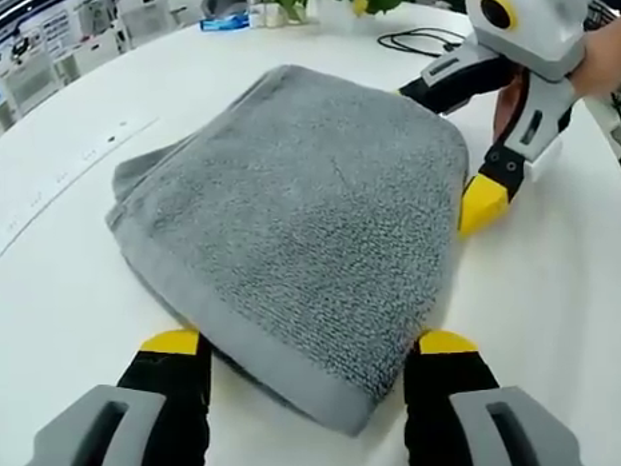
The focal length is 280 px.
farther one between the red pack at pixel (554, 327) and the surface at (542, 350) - No red pack in view.
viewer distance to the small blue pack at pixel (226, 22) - 0.58 meters.
